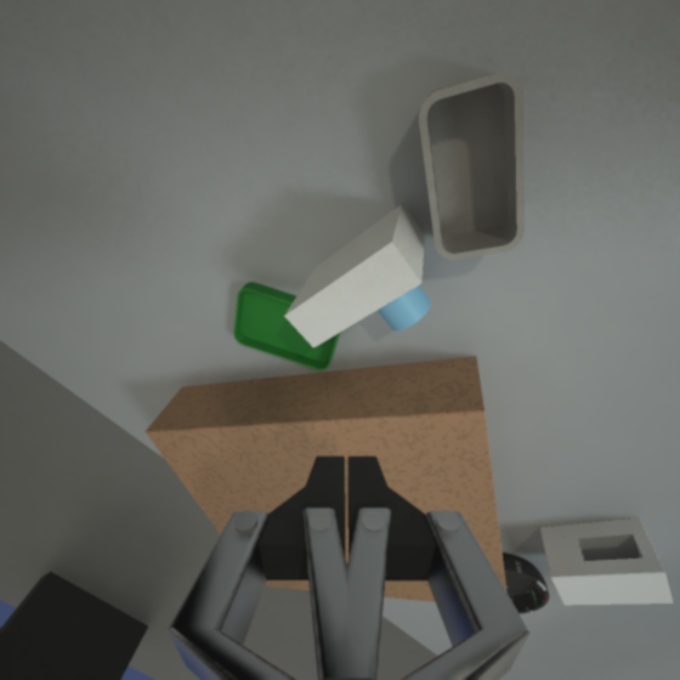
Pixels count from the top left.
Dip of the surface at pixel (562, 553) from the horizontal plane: 90 degrees
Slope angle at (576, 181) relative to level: 0 degrees
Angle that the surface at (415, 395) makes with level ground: 90 degrees
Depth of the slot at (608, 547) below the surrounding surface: 3.4 cm
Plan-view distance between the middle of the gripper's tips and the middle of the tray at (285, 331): 9.3 cm
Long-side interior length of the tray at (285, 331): 7.0 cm
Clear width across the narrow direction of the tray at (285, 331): 4.6 cm
